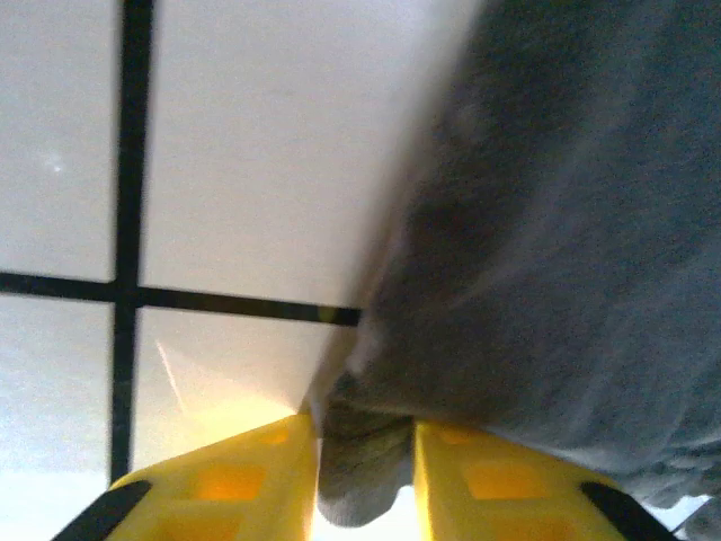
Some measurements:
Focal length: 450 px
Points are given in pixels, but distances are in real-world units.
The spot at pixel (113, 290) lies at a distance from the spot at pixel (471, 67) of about 6cm.
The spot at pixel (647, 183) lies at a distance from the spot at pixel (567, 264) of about 2cm.
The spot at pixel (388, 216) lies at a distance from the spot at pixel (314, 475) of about 6cm.
